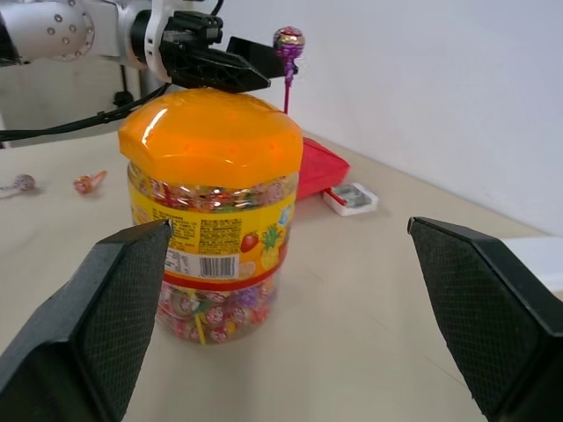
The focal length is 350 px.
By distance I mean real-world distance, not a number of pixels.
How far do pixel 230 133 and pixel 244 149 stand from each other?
0.049 feet

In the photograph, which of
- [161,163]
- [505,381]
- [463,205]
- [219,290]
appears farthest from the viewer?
[463,205]

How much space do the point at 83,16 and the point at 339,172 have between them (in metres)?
0.422

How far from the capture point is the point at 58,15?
0.297m

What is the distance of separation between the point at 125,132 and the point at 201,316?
16.9 centimetres

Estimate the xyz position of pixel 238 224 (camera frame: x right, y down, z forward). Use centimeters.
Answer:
(-2.7, 1.2, 26.0)

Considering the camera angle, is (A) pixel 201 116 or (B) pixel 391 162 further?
(B) pixel 391 162

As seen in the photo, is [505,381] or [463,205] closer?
[505,381]

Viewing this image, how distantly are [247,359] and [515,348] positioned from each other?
0.295 metres

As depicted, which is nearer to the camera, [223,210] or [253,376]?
[223,210]

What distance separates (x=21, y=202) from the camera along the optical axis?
1.614 feet

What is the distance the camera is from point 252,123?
0.252 m

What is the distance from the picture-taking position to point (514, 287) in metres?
0.063

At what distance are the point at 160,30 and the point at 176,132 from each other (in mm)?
127

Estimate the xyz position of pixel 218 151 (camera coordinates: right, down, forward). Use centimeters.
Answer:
(-3.7, -3.8, 23.1)

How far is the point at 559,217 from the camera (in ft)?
1.829

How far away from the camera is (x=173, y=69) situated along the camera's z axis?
1.000 feet

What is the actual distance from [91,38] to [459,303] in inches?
14.47

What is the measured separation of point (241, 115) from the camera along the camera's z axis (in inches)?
9.99

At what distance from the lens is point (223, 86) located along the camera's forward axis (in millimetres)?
294

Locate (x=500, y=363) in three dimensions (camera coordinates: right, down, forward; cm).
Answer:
(4.2, 2.9, 6.4)

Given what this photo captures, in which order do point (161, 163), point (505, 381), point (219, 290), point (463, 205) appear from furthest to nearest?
1. point (463, 205)
2. point (219, 290)
3. point (161, 163)
4. point (505, 381)

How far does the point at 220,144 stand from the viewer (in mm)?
232
